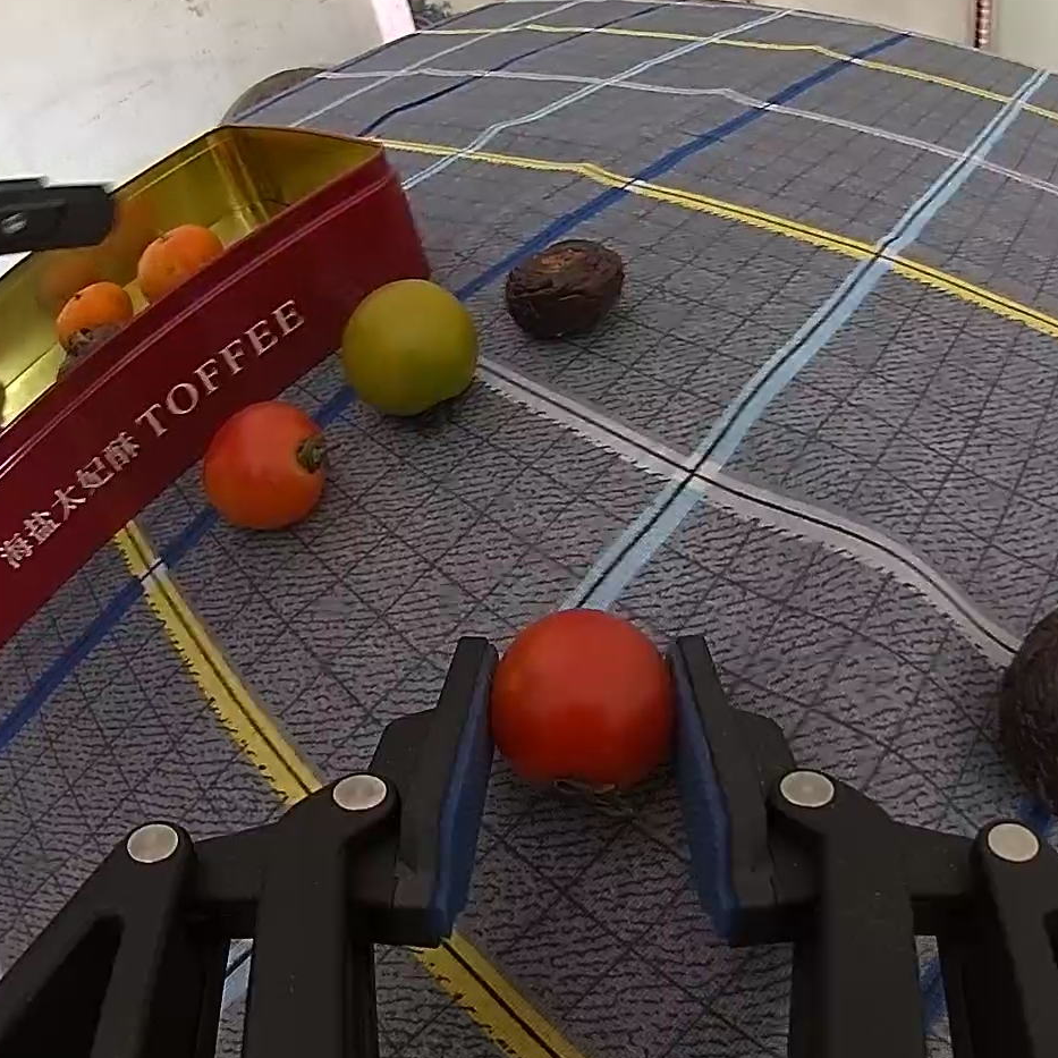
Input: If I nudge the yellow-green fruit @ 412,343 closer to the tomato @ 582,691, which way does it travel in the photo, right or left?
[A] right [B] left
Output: A
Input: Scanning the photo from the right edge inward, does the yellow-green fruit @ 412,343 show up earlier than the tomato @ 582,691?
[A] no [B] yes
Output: A
